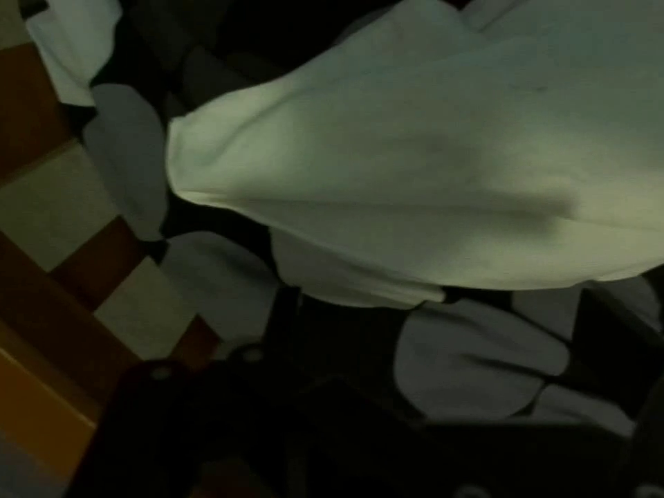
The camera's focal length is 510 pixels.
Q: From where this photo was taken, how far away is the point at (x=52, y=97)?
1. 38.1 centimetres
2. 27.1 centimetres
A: 1
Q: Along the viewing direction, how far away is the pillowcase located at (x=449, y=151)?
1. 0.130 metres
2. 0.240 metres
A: 2
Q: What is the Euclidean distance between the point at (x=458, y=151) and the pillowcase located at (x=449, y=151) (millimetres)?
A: 4 millimetres
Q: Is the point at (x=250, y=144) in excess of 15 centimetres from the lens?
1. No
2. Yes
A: 2
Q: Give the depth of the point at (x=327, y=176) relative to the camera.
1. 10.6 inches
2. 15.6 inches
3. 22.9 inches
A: 1
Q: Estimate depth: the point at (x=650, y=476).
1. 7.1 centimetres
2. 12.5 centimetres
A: 1
